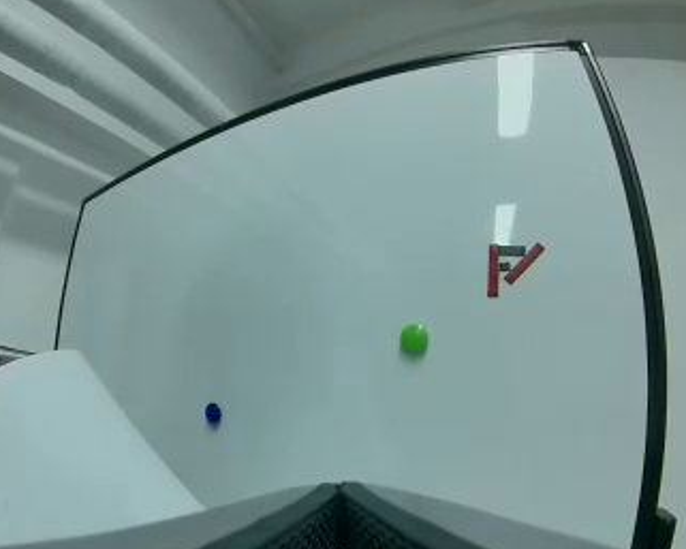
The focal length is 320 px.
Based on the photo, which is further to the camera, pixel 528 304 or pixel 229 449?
pixel 229 449

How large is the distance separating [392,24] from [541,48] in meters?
1.788

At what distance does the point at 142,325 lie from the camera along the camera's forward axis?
53.5 centimetres

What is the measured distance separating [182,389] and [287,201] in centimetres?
33.1

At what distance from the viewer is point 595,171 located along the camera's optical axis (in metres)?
0.306

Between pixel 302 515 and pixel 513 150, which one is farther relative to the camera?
pixel 513 150

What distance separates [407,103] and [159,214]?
1.638 feet

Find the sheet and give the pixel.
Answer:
(35,458)

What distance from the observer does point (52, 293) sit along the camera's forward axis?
2.781 feet

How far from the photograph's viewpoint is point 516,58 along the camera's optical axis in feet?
1.263

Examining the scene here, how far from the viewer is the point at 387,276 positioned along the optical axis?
37.0 centimetres

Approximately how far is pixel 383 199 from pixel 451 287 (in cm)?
14.0

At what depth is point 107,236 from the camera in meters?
0.686

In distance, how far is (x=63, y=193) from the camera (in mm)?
900

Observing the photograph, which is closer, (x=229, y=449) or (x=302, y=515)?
(x=302, y=515)

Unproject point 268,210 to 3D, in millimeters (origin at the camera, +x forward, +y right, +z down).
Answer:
(473, -110, -96)

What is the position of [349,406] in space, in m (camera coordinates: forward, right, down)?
(0.343, 0.008, 0.149)

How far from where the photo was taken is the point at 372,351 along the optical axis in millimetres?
351
